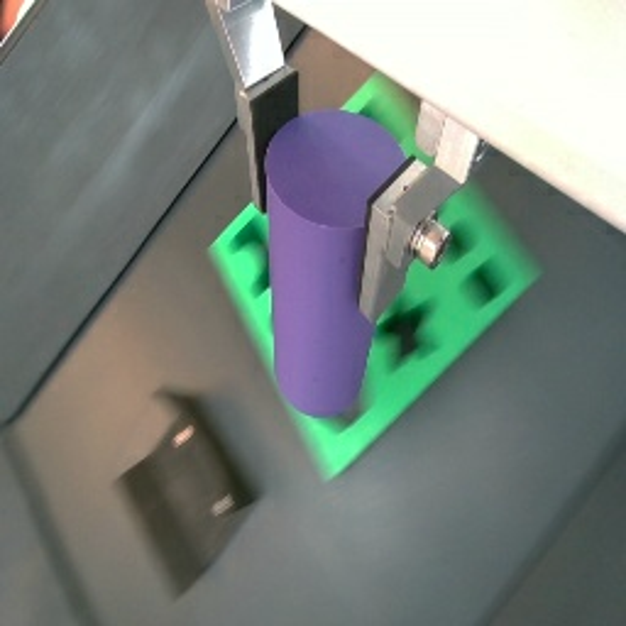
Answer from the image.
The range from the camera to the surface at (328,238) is 4.5 inches.
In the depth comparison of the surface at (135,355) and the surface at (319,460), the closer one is the surface at (319,460).
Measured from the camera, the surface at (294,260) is 5.0 inches away.
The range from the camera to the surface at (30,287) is 18.7 inches.
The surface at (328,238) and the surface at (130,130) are 17.5 inches apart.
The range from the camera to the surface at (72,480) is 18.6 inches.
